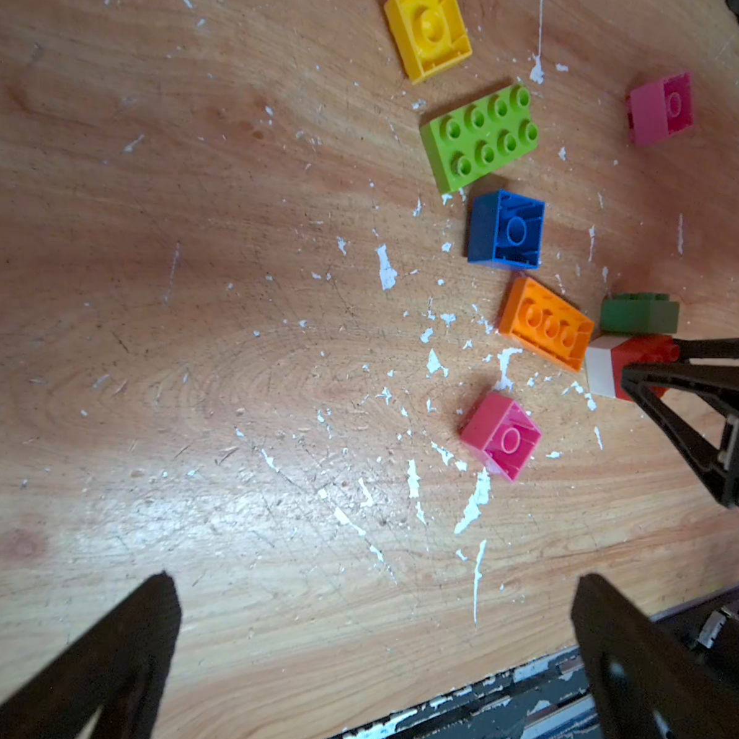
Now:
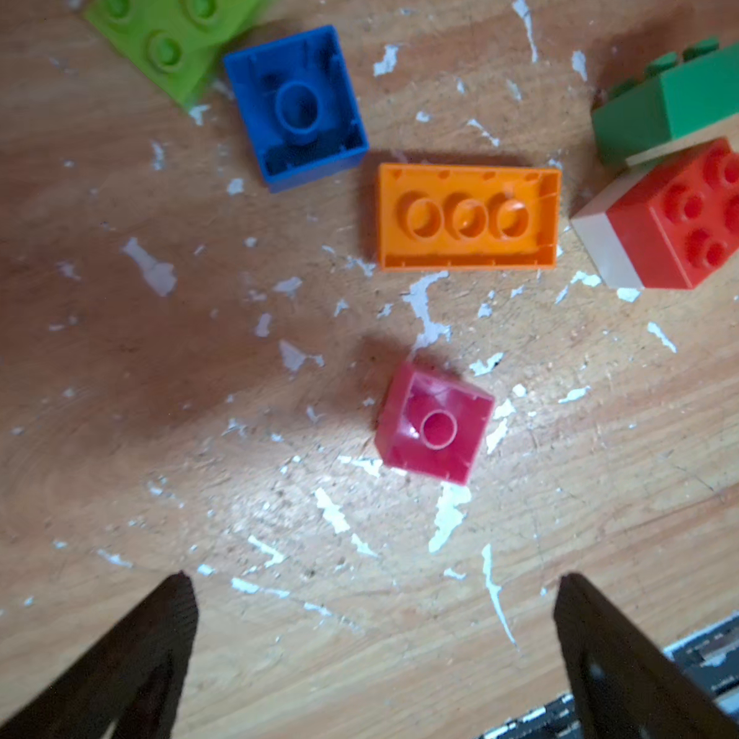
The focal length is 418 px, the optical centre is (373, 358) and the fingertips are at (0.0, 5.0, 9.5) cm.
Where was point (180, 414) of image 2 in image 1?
[359, 370]
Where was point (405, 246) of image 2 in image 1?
[520, 326]
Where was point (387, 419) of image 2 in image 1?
[481, 424]
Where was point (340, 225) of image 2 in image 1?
[485, 297]
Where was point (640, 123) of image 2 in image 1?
[633, 317]
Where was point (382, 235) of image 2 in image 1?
[514, 316]
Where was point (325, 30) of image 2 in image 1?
[543, 204]
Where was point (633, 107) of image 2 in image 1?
[632, 309]
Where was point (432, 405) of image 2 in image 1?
[509, 424]
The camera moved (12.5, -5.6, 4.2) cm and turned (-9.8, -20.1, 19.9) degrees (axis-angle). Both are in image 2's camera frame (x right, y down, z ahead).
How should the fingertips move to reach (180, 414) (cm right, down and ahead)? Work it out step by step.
Match in image 1: (359, 370)
Lens distortion: small
With the camera's turn undone = (359, 370) rotated by (9.8, 20.1, -19.9) degrees = (500, 275)
Disparity in x = 500 − 180 = 320 px
Pixels from centre = 500 − 373 = 127 px
Depth = (focal length × move right − pixels from centre × move ahead) / disparity = (418 × 12.5 − 127 × 4.2) / 320 = (5225 − 533.4) / 320 = 4691.6 / 320 = 14.7 cm
Right of the camera ≈ -6.8 cm
Down from the camera ≈ 1.8 cm
From the fingertips = (right, down, depth) − fingertips = (-6.8, 1.8, 14.7) − (0.0, 5.0, 9.5) = (-6.8, -3.2, 5.2) cm
Between the fingers? no
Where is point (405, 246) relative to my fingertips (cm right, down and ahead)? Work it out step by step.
Match in image 1: (520, 326)
Lens distortion: small
With the camera's turn undone = (520, 326) rotated by (9.8, 20.1, -19.9) degrees = (684, 146)
Disparity in x = 684 − 405 = 279 px
Pixels from centre = 684 − 373 = 311 px
Depth = (focal length × move right − pixels from centre × move ahead) / disparity = (418 × 12.5 − 311 × 4.2) / 279 = (5225 − 1306.2) / 279 = 3918.8 / 279 = 14.0 cm
Right of the camera ≈ 1.1 cm
Down from the camera ≈ -3.5 cm
From the fingertips = (right, down, depth) − fingertips = (1.1, -3.5, 14.0) − (0.0, 5.0, 9.5) = (1.1, -8.5, 4.5) cm
Between the fingers? no
